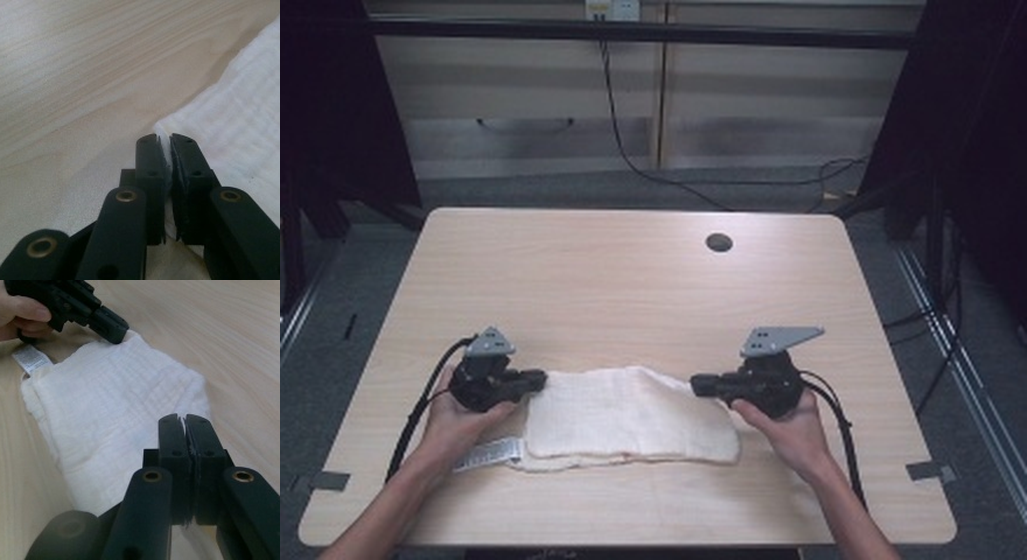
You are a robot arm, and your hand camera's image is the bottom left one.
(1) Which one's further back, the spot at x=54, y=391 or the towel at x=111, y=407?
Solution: the spot at x=54, y=391
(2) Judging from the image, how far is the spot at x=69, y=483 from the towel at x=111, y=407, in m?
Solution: 0.075 meters
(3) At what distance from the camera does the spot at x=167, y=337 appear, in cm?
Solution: 29.0 centimeters
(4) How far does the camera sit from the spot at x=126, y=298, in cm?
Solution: 38.7 centimeters
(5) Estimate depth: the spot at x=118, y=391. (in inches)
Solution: 9.6 inches
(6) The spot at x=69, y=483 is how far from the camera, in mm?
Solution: 198 millimeters
